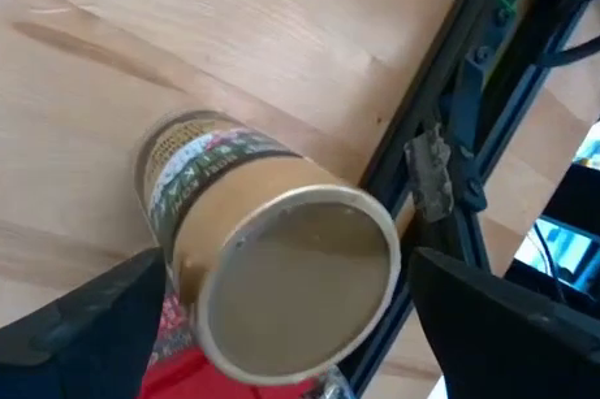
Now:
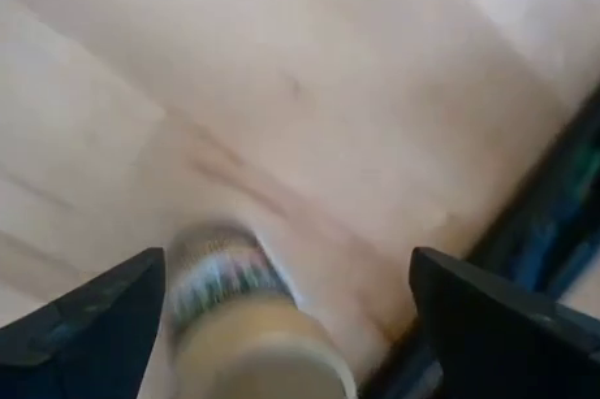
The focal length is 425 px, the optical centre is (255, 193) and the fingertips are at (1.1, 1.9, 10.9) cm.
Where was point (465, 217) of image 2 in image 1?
[388, 58]
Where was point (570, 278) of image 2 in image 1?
[512, 116]
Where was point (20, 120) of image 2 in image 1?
out of view
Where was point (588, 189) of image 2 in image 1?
[526, 0]
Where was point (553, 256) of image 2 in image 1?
[494, 88]
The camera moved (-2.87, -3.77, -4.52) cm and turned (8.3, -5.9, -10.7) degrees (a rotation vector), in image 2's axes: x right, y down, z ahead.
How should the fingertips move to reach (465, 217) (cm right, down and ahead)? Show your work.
In image 1: (388, 58)
Lens distortion: small
With the camera's turn undone = (388, 58) rotated by (-8.3, 5.9, 10.7) degrees = (450, 150)
Parallax in y = 150 − 217 = -67 px
Pixels from centre = 150 − 193 = -43 px
Depth = (focal length × move down − pixels from centre × move ahead) ÷ parallax = (425 × (-3.77) − (-43) × (-4.52)) ÷ (-67) = (-1602.25 − 194.36) ÷ (-67) = -1796.61 ÷ (-67) = 26.8 cm
Right of the camera = (x − centre x) × depth ÷ focal length = (465 − 255) × 26.8 ÷ 425 = 13.2 cm
Down from the camera = (y − centre y) × depth ÷ focal length = (217 − 193) × 26.8 ÷ 425 = 1.5 cm
Offset = (right, down, depth) − fingertips = (13.2, 1.5, 26.8) − (1.1, 1.9, 10.9) = (12.1, -0.4, 15.9) cm
Between the fingers? no
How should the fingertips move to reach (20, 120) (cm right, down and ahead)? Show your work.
In image 1: out of view, so can't triangulate
Depth ≈ 18.9 cm
Right of the camera ≈ -10.6 cm
Down from the camera ≈ -3.3 cm
Offset = (right, down, depth) − fingertips = (-10.6, -3.3, 18.9) − (1.1, 1.9, 10.9) = (-11.7, -5.2, 8.0) cm
Between the fingers? no
